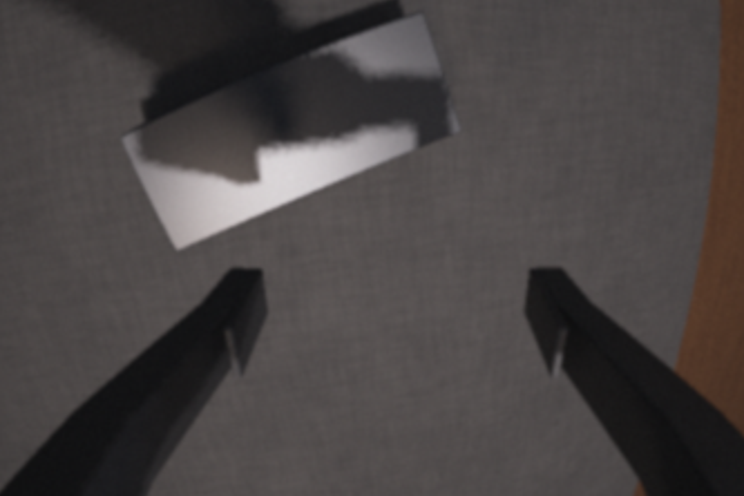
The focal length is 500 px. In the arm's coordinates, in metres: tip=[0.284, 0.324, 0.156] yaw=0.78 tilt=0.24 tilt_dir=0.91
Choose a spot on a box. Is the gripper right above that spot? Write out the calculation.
Box: pixel (293, 128)
Where the gripper would land: (334, 175)
Error right in the image ≈ -0.022 m
Error up in the image ≈ 0.032 m
Image right, in the arm's axes = (cos(yaw), sin(yaw)) = (cos(0.78), sin(0.78)) = (0.711, 0.703)
Image up, in the arm's axes = (-sin(yaw), cos(yaw)) = (-0.703, 0.711)
Move = error right × image right + error up × image up = -0.022 × (0.711, 0.703) + 0.032 × (-0.703, 0.711) = (-0.038, 0.007) m
New position = tip + move = (0.284, 0.324) + (-0.038, 0.007) = (0.246, 0.331) m
Distance to move = √((-0.038)² + 0.007²) = 0.039 m
Lined up (within 0.02 m)? 0.039 ≥ 0.02, so no
